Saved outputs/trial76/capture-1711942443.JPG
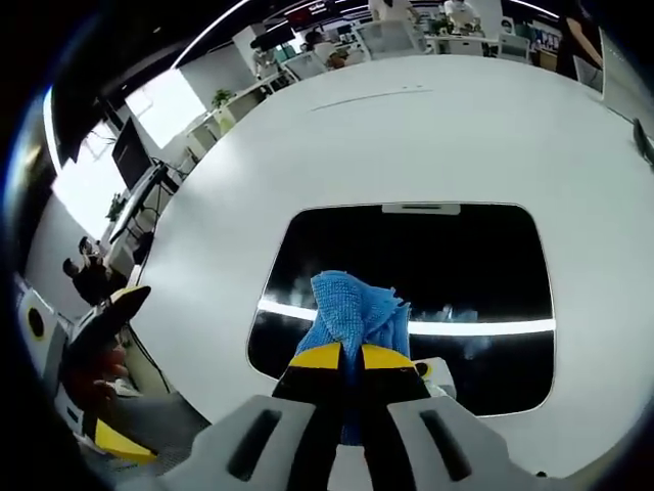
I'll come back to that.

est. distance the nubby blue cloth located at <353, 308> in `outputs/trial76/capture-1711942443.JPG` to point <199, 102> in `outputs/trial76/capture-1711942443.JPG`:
536.9cm
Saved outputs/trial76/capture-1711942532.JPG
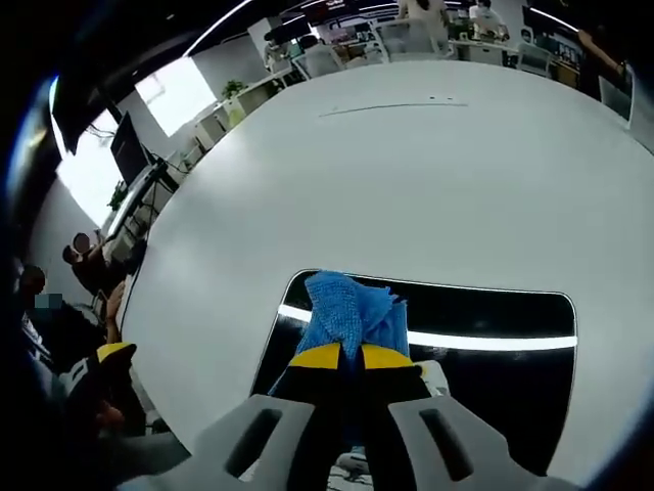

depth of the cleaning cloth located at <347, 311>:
11.0cm
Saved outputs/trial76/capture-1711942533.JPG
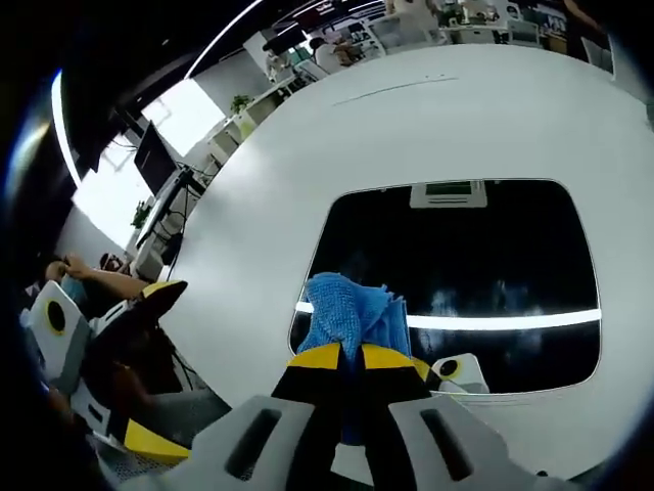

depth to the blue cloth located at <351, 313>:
11.0cm
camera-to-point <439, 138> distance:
20.7cm
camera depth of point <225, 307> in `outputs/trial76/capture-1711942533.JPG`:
22.8cm
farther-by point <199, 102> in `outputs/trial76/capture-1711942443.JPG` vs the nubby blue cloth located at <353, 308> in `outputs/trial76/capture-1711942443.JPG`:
303.3cm
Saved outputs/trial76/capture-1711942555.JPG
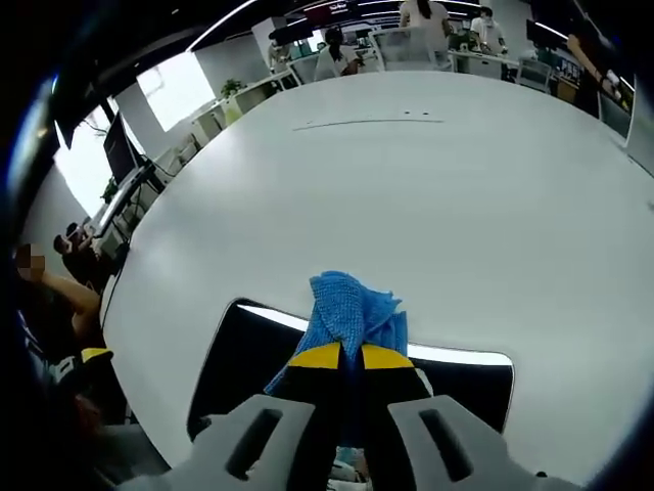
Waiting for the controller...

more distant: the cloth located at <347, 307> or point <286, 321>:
Point <286, 321>
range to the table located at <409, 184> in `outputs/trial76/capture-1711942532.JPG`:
20.2cm
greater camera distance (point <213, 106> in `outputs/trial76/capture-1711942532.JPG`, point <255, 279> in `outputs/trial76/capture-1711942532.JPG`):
Point <213, 106> in `outputs/trial76/capture-1711942532.JPG`
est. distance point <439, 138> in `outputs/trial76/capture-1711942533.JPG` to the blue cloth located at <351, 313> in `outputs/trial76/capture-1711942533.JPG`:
22.0cm
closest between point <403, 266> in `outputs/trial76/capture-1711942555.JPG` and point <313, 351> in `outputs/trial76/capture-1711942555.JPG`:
Point <313, 351> in `outputs/trial76/capture-1711942555.JPG`
